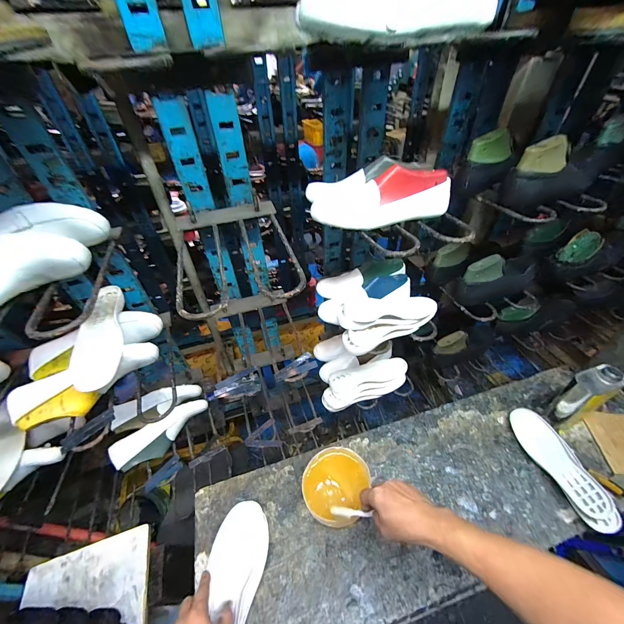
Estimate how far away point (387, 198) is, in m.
0.489
